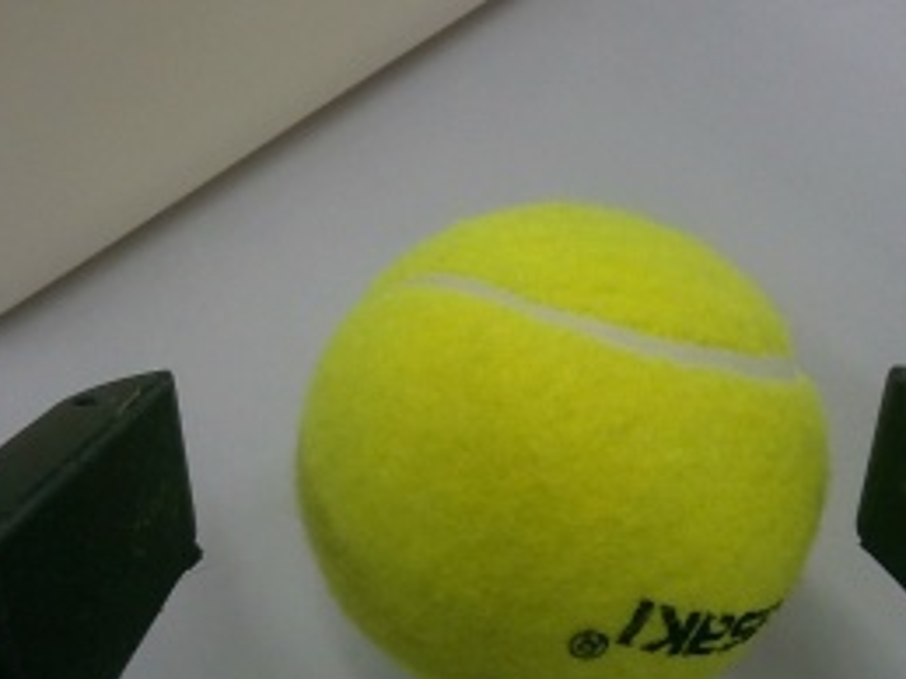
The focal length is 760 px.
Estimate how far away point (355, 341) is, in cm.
8.8
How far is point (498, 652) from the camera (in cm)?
7.7
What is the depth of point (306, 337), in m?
0.16
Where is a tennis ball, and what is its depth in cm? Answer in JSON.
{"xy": [564, 456], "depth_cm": 7.3}
